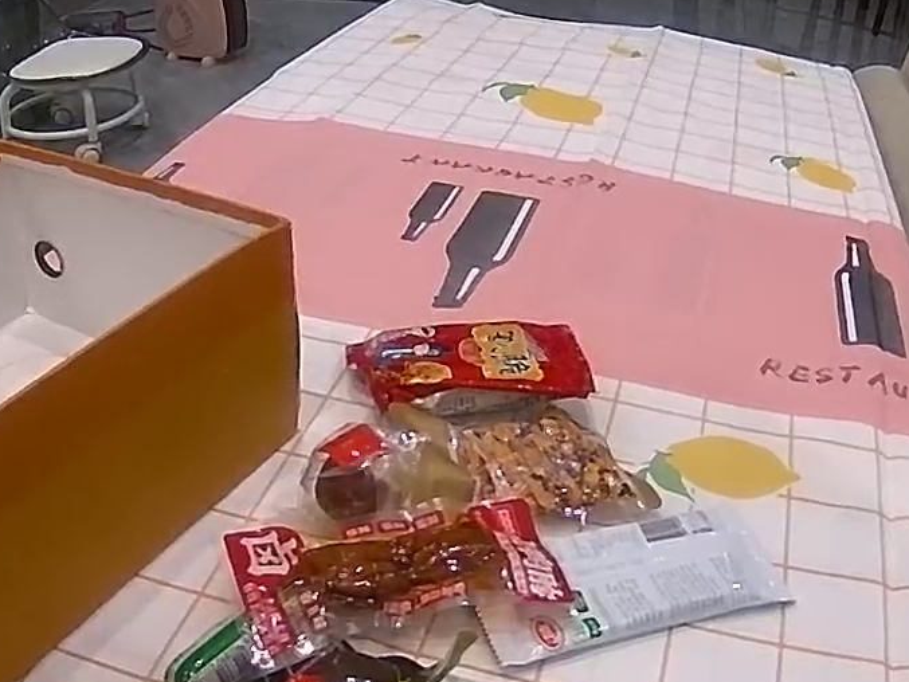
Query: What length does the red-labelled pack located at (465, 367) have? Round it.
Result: 0.11 m.
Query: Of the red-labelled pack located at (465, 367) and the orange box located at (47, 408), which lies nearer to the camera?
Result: The orange box.
